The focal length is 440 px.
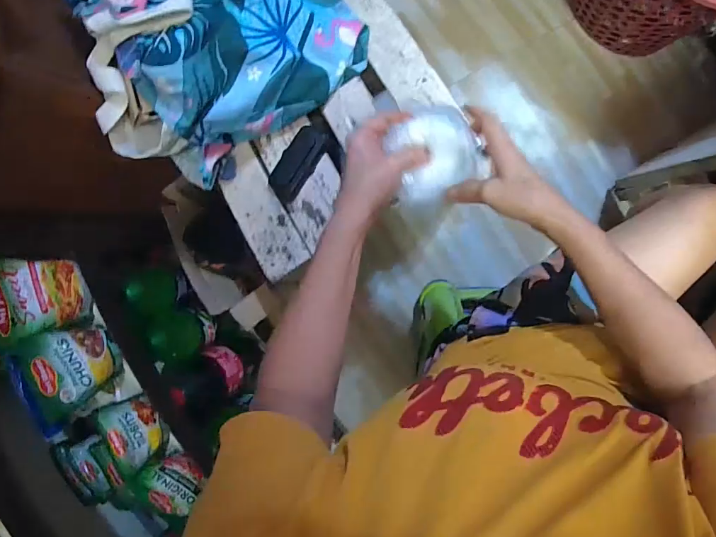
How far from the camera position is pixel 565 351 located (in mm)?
378

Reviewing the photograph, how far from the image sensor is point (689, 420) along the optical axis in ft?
0.853

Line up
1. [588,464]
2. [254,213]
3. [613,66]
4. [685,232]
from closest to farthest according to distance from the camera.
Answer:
[588,464]
[685,232]
[254,213]
[613,66]

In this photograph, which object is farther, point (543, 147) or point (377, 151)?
point (543, 147)

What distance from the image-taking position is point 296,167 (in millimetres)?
626

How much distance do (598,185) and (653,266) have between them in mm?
487

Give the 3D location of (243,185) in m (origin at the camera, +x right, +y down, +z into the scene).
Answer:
(-0.179, -0.124, 0.643)

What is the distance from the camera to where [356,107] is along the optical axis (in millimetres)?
609

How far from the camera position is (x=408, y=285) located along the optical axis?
948mm

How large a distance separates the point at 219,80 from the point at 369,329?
2.125ft

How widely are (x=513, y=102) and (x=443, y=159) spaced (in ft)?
1.794

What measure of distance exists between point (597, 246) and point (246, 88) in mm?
455

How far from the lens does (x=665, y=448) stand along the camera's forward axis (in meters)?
0.191

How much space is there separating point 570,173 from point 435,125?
56.2 cm

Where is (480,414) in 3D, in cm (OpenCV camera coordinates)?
(7.4, 9.2, 25.4)

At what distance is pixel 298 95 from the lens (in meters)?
0.580

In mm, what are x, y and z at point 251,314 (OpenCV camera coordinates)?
(-198, 83, 780)

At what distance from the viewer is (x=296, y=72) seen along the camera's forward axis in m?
0.555

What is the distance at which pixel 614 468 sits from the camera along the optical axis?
193 mm

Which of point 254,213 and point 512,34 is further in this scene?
point 512,34

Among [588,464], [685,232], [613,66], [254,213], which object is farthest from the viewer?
[613,66]

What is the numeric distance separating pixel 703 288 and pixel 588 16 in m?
0.704
